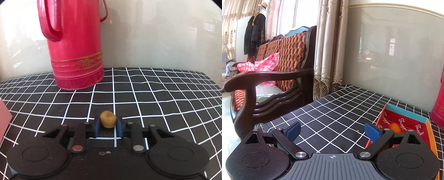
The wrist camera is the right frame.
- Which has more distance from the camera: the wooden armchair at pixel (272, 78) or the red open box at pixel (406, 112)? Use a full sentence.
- Between the wooden armchair at pixel (272, 78) and the red open box at pixel (406, 112), the one that lies farther from the camera is the wooden armchair.
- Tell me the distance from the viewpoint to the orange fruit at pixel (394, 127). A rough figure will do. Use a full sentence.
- Looking through the camera, the orange fruit at pixel (394, 127) is about 24 cm away.
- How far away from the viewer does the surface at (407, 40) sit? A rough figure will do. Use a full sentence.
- The camera sees the surface at (407, 40) at a depth of 43 cm.
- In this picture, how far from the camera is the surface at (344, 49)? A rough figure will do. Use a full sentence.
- The z-distance from the camera to the surface at (344, 49) is 63 cm.
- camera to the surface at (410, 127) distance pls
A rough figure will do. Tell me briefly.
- The surface at (410, 127) sits 28 cm from the camera.
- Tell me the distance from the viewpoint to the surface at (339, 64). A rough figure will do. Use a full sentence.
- The distance from the camera to the surface at (339, 64) is 64 cm.
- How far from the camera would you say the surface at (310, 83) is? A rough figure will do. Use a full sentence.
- Along the camera's viewing axis, the surface at (310, 83) is 75 cm out.
